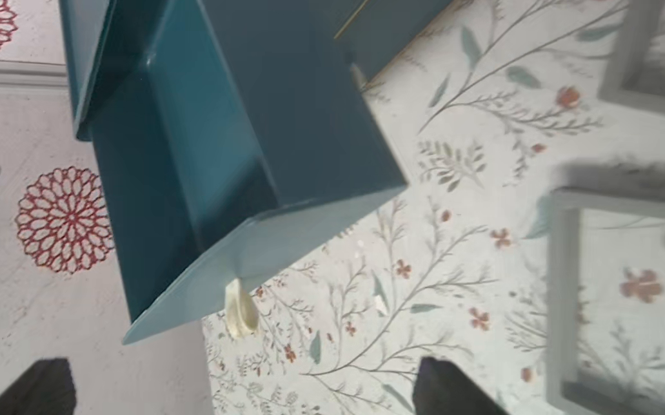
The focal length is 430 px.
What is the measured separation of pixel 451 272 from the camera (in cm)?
33.7

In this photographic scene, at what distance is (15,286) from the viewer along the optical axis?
1.972ft

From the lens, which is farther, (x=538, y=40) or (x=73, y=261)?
(x=73, y=261)

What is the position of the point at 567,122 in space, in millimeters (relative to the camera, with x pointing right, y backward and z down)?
(127, -271, -47)

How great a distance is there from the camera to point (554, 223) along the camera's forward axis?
28.4cm

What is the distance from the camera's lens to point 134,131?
298 mm

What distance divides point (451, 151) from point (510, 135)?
1.63 inches

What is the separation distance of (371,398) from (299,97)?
1.067 feet

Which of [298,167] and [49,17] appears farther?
[49,17]

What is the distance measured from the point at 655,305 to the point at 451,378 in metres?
0.207

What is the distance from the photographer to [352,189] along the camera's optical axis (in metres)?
0.147

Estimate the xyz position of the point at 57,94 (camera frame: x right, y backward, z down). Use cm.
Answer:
(-50.6, -69.9, -19.1)

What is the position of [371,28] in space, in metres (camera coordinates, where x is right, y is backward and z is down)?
(0.025, -0.292, -0.114)

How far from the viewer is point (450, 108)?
321 millimetres

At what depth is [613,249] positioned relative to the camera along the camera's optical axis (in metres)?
0.265

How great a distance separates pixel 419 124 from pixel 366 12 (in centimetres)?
9.8

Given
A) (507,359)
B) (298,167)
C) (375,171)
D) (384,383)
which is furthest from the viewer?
(384,383)

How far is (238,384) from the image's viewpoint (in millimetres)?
596

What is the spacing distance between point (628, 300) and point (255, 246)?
8.23 inches

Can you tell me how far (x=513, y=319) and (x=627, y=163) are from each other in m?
0.109

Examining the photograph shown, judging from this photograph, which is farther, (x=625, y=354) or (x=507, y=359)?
(x=507, y=359)

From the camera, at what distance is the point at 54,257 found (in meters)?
0.646

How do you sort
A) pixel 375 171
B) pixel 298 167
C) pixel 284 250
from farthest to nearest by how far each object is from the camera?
pixel 284 250 → pixel 375 171 → pixel 298 167
